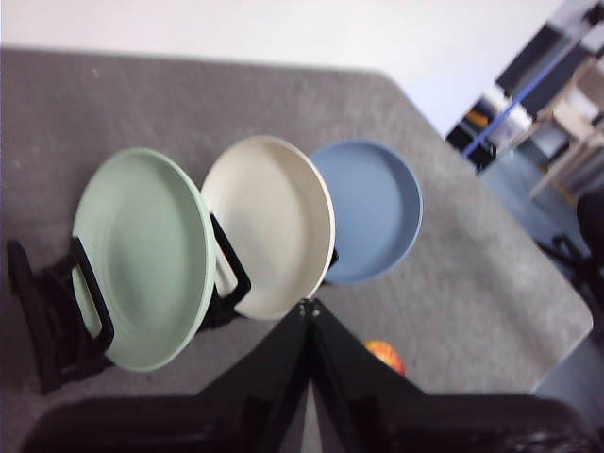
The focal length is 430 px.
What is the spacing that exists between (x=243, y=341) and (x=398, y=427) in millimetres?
473

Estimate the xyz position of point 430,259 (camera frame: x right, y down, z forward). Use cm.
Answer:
(21.3, 5.6, 75.2)

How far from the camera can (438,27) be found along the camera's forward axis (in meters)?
1.12

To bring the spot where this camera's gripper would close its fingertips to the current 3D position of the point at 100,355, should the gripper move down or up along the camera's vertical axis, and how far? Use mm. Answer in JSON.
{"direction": "down", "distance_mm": 94}

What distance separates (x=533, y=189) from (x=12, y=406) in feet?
10.04

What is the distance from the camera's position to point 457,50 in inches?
49.51

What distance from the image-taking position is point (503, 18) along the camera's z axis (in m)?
1.25

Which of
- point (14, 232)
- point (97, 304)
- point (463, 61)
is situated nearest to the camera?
point (97, 304)

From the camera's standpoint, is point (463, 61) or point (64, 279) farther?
point (463, 61)

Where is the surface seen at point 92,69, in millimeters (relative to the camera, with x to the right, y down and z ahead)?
(-333, -244, 664)

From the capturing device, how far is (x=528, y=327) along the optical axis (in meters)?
0.76

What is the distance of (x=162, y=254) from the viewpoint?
39.4cm

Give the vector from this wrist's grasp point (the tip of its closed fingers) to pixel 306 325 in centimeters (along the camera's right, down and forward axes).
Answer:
(-0.1, -0.1, -2.1)

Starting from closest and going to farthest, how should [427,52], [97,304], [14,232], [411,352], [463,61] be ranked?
[97,304], [14,232], [411,352], [427,52], [463,61]

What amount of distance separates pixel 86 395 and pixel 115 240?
148 mm

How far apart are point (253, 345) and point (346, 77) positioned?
0.73 m

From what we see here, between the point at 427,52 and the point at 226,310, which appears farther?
the point at 427,52

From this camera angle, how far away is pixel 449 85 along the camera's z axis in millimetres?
1415

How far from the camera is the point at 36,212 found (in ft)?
1.59

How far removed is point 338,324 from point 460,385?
0.58 m

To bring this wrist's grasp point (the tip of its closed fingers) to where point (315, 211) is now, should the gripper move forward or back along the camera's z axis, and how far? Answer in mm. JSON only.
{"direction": "forward", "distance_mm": 306}

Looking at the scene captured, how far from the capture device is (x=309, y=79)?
937 mm

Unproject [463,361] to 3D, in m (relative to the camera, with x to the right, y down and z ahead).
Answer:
(0.230, 0.201, 0.641)

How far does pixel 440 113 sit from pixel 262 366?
1.60m

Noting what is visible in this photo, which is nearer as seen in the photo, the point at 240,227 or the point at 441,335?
the point at 240,227

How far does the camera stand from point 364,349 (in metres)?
0.10

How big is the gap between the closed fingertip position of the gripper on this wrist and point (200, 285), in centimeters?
23.4
